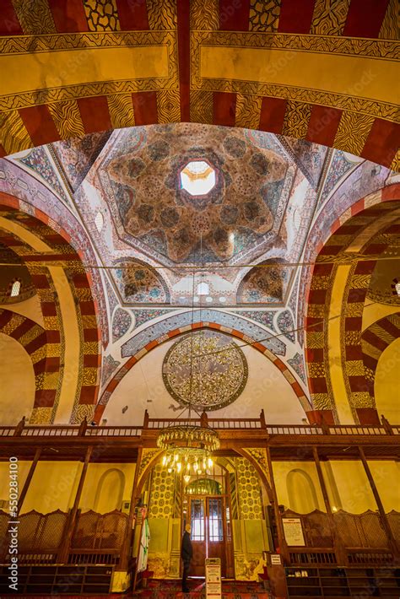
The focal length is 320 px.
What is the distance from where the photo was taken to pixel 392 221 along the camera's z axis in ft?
21.0

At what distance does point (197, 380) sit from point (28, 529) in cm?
508

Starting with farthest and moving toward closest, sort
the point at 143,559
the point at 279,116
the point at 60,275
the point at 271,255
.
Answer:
the point at 271,255 → the point at 60,275 → the point at 143,559 → the point at 279,116

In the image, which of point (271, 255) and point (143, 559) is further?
point (271, 255)

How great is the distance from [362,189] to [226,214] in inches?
208

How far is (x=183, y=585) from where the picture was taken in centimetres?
564

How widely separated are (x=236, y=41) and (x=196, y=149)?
6.76 m

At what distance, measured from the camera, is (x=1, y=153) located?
351 centimetres

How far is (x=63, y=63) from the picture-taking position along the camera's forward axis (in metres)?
3.20

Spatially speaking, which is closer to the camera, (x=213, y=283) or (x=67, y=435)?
(x=67, y=435)

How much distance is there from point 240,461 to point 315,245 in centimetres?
603

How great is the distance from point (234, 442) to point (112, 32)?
7113mm

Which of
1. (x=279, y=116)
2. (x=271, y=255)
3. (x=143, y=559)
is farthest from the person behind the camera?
(x=271, y=255)

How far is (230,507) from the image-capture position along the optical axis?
8125mm

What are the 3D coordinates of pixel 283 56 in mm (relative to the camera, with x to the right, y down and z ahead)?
(843, -2460, 3223)

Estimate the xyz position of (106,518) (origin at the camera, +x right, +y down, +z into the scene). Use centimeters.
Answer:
(-188, 442, 642)

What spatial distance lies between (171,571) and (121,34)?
9819 millimetres

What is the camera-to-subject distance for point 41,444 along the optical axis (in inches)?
281

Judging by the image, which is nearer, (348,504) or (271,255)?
(348,504)

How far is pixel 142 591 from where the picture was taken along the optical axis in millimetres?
5668

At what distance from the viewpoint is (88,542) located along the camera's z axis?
6.18 metres

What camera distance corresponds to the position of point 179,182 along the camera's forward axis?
1005 centimetres

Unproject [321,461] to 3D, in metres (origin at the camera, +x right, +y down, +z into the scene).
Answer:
(3.02, 4.02, 7.87)
